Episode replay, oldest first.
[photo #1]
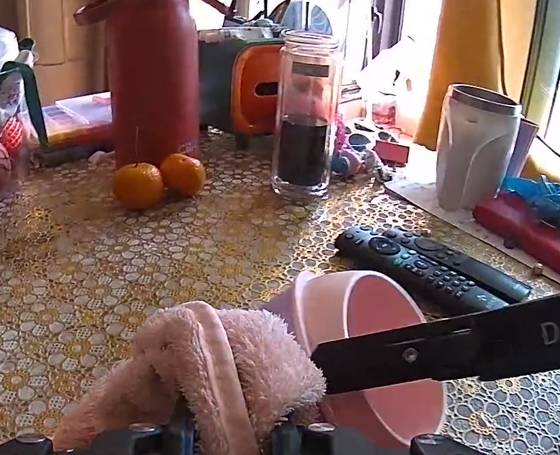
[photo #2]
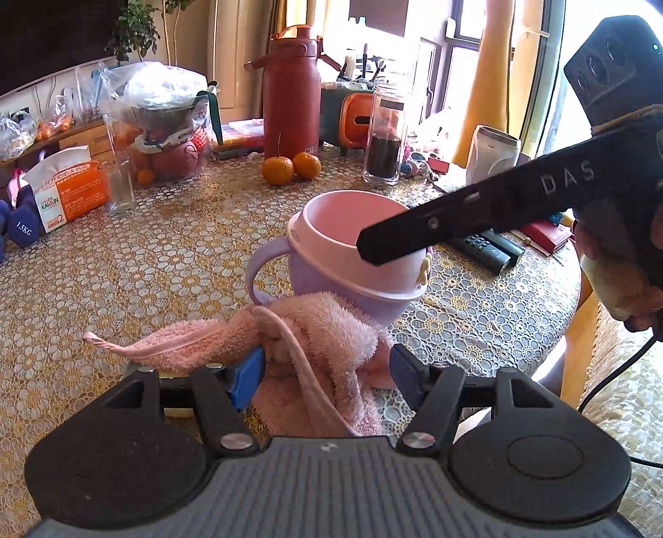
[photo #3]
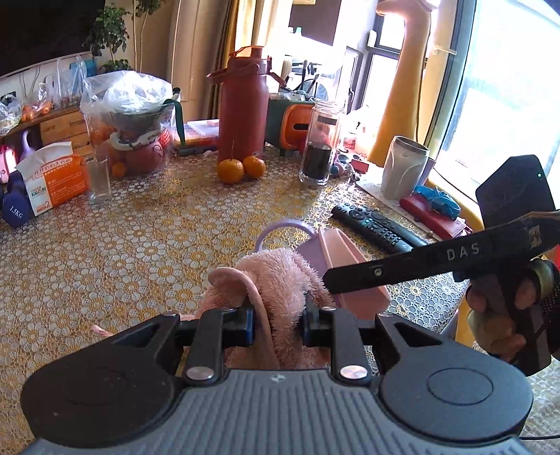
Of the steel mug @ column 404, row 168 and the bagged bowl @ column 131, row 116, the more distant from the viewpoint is the steel mug.
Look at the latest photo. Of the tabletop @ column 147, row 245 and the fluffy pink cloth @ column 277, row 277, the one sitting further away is the tabletop.
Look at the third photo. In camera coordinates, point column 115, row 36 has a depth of 1.00m.
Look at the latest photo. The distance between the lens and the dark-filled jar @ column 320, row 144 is 0.49m.
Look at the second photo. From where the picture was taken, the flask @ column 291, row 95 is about 0.45m away.
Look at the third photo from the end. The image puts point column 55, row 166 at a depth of 0.59m.
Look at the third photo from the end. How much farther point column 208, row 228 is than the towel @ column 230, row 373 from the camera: 0.36m.
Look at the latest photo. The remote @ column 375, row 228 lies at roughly 0.41m from the camera.
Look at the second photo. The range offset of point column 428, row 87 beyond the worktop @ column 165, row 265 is 1.94m.
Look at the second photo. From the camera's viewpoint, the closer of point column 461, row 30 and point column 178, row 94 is point column 178, row 94.
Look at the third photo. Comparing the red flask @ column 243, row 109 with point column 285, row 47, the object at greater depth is point column 285, row 47.
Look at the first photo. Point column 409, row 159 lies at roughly 0.70m from the camera.
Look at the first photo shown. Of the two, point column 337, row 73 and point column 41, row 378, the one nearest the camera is point column 41, row 378.
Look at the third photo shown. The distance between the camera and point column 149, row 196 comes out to 0.42m.
